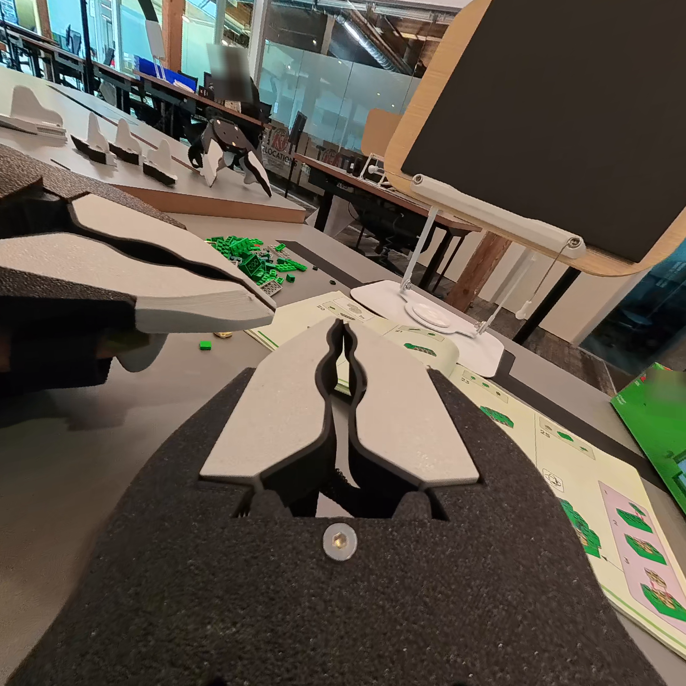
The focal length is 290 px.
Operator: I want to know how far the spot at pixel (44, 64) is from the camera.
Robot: About 4.11 meters.
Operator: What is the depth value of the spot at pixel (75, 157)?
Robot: About 0.42 meters.
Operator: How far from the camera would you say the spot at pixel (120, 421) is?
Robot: About 0.16 meters.
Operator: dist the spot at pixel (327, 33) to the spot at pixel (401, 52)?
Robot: About 1.19 meters.
